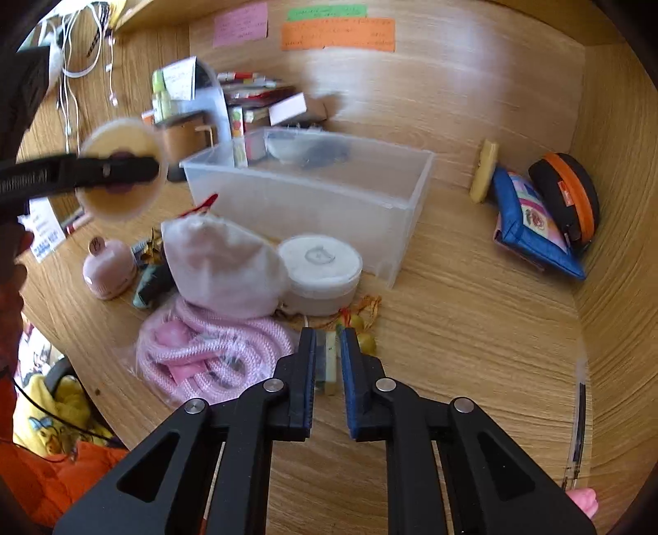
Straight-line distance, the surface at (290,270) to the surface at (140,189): 0.116 m.
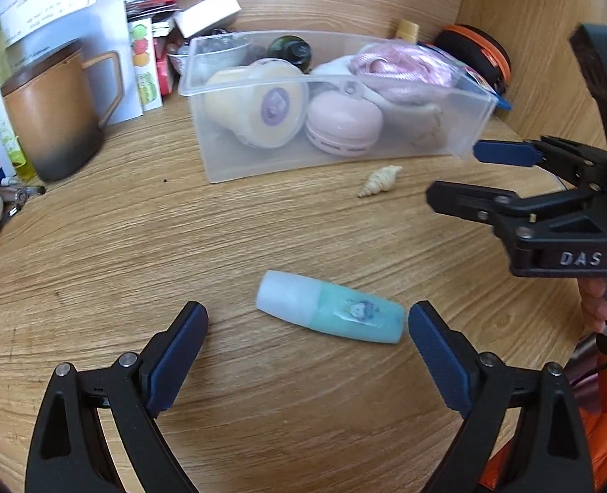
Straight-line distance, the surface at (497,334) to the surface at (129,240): 0.238 m.
